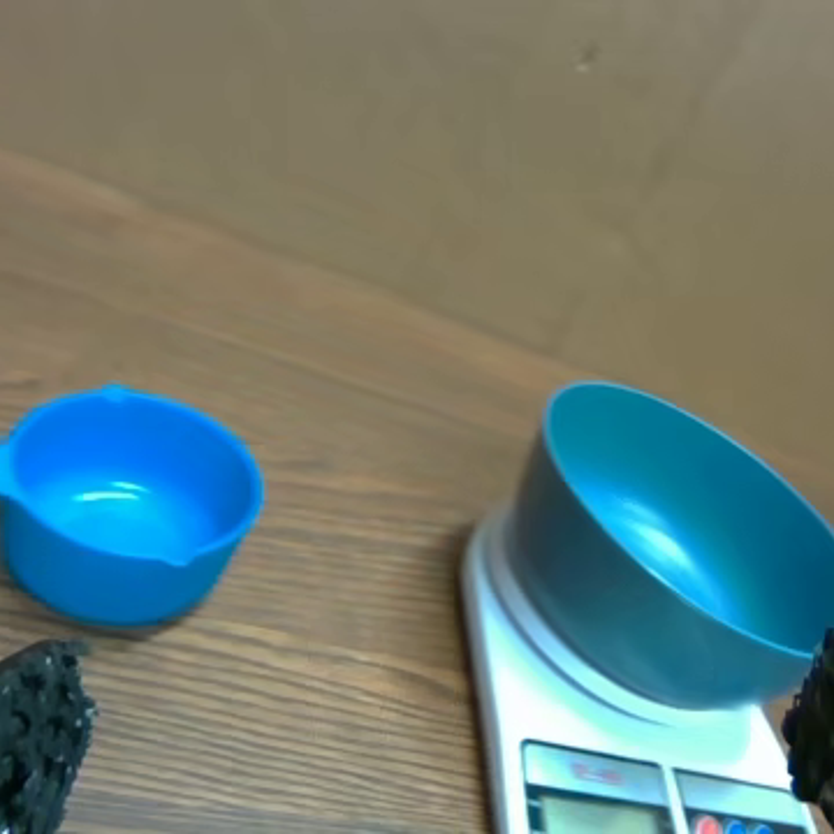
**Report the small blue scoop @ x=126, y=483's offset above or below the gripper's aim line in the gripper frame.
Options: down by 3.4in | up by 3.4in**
down by 3.4in

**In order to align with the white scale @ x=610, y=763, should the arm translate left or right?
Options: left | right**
right

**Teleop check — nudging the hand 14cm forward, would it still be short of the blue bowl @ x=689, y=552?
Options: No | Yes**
Yes

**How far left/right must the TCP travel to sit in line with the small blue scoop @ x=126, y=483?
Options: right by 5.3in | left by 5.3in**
left by 5.3in

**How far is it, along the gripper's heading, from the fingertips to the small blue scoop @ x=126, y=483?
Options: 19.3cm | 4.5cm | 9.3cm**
19.3cm

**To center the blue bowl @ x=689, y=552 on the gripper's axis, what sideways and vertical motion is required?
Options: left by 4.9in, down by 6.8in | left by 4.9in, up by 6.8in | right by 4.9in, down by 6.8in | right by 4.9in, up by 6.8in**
right by 4.9in, down by 6.8in

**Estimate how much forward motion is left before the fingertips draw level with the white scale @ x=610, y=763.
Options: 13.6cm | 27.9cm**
13.6cm

